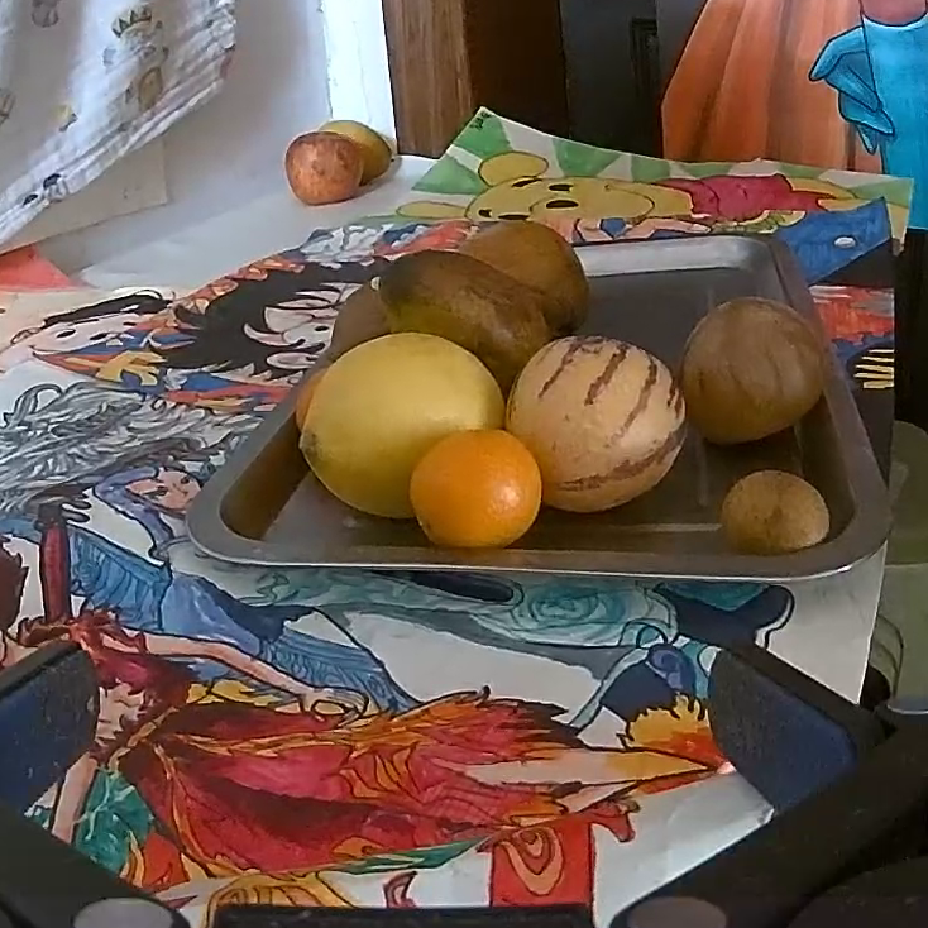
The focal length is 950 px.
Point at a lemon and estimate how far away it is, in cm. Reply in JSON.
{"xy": [400, 421], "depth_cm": 26.2}
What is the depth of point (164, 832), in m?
0.175
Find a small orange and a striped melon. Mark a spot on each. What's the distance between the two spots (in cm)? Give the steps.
Small orange: at (476, 488), depth ≈ 24.1 cm
Striped melon: at (596, 421), depth ≈ 25.2 cm
Difference in the image plane ≈ 3.7 cm
Depth difference = 25.2 - 24.1 = 1.1 cm
Total distance = sqrt(difference in the image plane^2 + depth difference^2) = sqrt(3.7^2 + 1.1^2) = 3.9 cm
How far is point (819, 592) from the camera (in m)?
0.220
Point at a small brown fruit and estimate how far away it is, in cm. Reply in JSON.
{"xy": [775, 513], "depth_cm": 22.6}
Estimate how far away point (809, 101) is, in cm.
84.9
